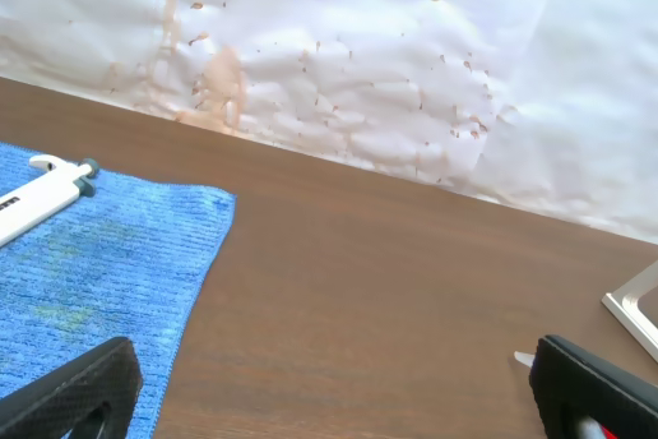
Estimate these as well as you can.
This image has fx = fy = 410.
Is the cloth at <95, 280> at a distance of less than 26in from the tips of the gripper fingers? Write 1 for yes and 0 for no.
1
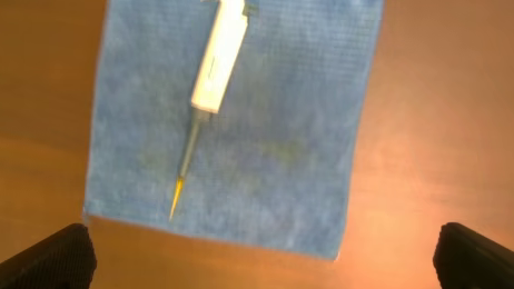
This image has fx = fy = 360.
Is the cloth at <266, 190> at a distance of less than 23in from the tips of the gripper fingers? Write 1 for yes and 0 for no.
1
